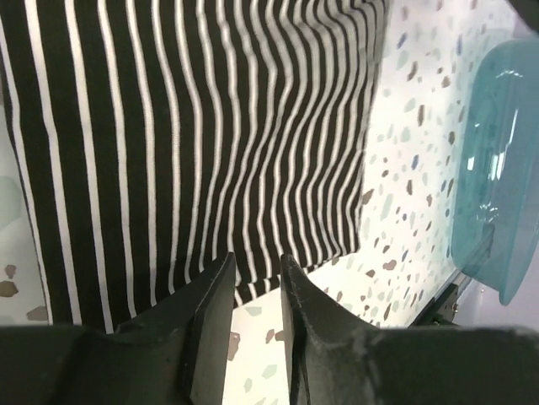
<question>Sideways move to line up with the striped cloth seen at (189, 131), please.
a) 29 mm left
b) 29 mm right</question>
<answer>a)</answer>
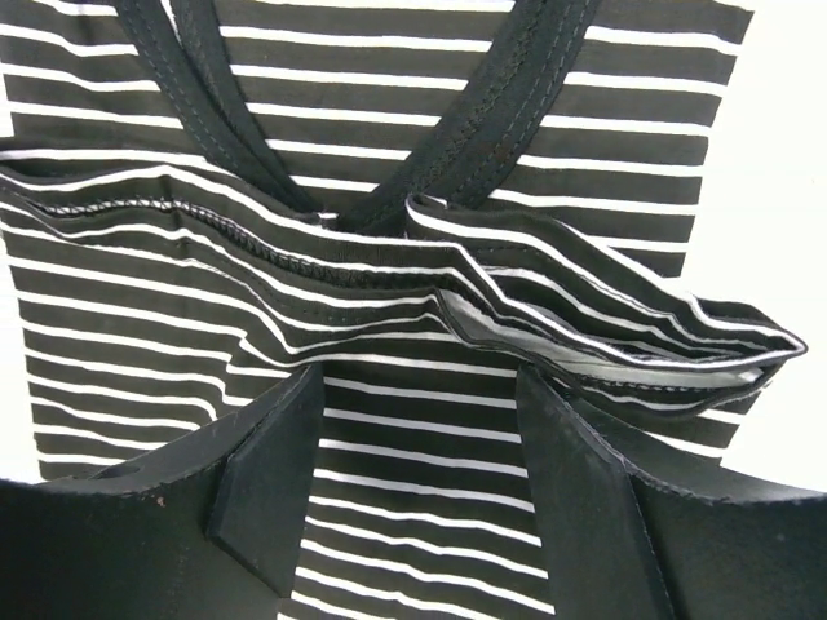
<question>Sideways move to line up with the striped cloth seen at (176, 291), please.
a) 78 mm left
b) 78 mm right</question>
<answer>a)</answer>
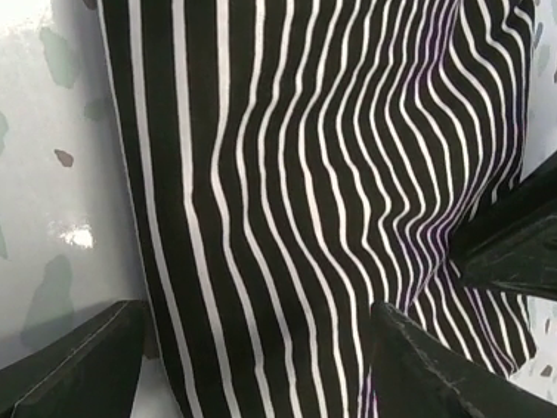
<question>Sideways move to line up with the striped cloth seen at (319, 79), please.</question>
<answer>19 mm right</answer>
